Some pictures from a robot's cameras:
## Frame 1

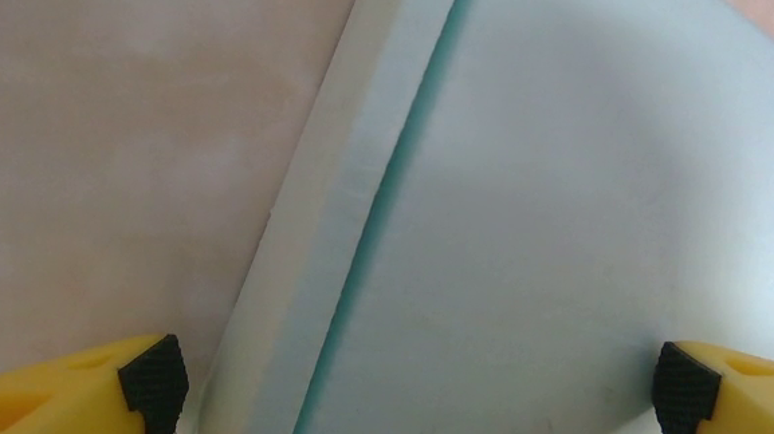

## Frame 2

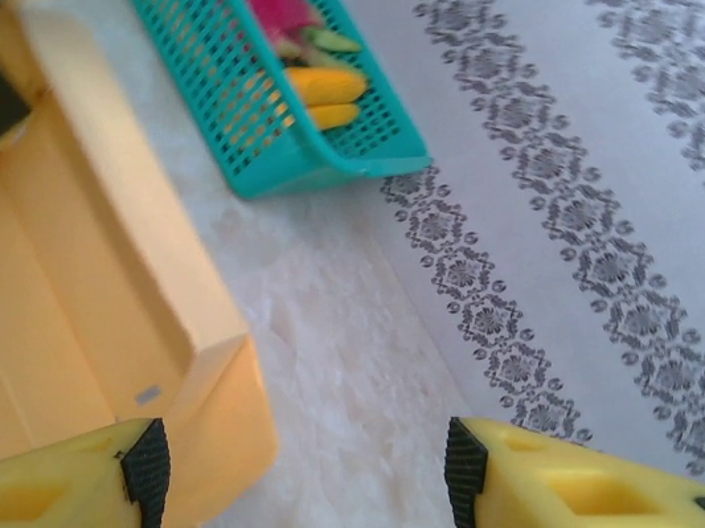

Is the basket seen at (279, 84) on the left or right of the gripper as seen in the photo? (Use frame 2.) left
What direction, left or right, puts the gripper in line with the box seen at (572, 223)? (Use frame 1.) right
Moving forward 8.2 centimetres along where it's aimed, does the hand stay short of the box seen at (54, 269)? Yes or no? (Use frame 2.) yes
